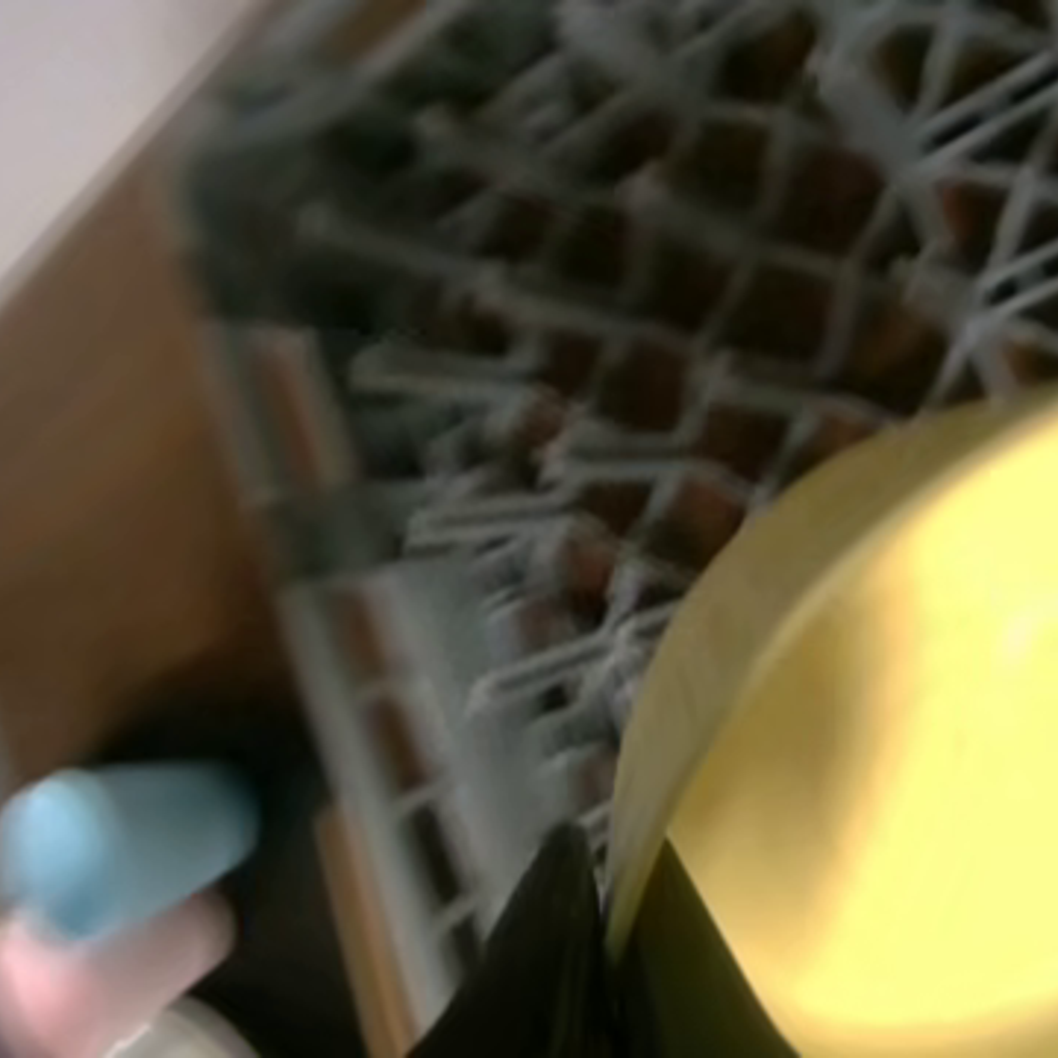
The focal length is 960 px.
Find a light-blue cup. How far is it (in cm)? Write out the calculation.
Position in the image: (121, 836)
Endpoints: (115, 769), (131, 924)
Apparent size = √((131 − 115)² + (924 − 769)²) = 156 px
Actual size ≈ 6.9 cm
Distance = focal length × actual size ÷ apparent size = 960 × 6.9 ÷ 156 = 42.5 cm
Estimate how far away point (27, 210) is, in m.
0.518
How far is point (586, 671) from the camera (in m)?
0.357
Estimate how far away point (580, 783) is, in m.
0.363
